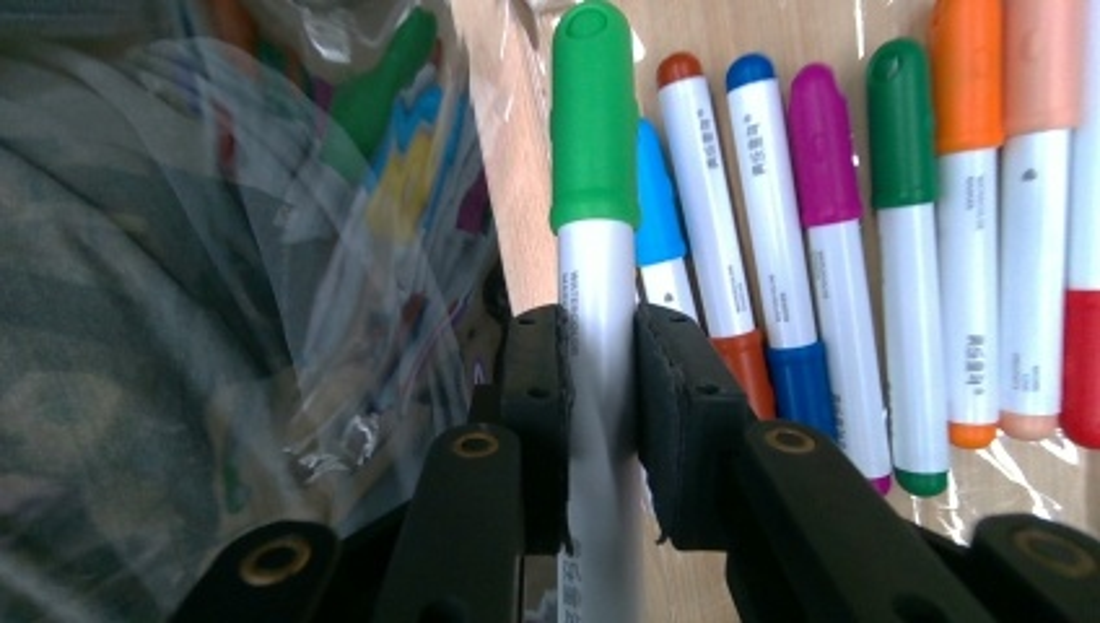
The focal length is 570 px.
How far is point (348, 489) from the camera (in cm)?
24.3
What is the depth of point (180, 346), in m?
0.216
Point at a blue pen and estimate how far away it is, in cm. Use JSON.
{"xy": [657, 240], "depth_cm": 17.7}
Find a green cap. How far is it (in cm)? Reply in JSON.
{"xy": [592, 112], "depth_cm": 10.8}
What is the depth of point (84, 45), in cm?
24.6
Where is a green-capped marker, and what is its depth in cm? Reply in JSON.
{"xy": [898, 92], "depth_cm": 15.7}
